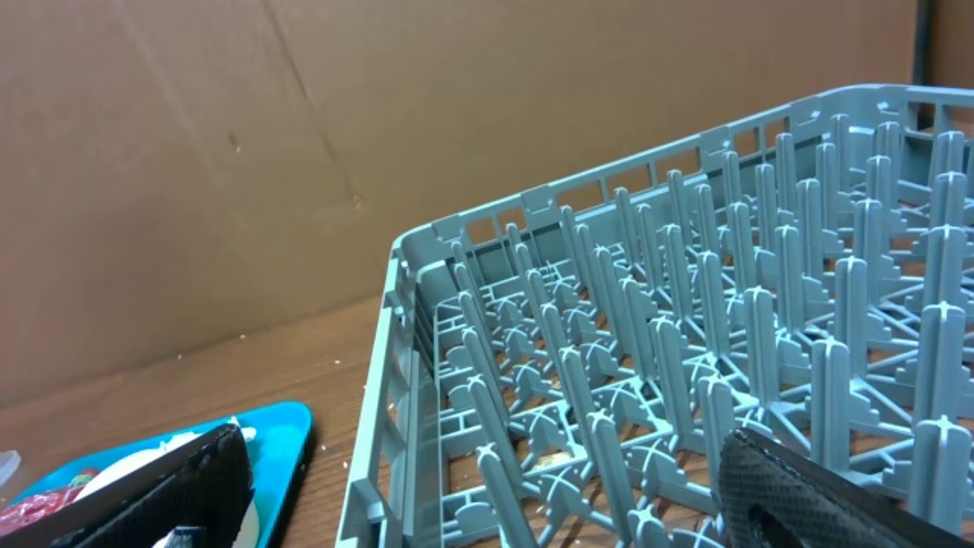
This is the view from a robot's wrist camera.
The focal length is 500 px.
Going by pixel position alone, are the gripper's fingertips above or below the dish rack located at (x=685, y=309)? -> below
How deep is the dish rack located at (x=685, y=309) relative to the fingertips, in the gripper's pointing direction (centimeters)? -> 25.9
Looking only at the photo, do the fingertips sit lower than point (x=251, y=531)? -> no
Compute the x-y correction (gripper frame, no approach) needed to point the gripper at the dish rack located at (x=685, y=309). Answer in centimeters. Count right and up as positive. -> [15.3, -11.1]
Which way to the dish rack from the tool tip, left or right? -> right
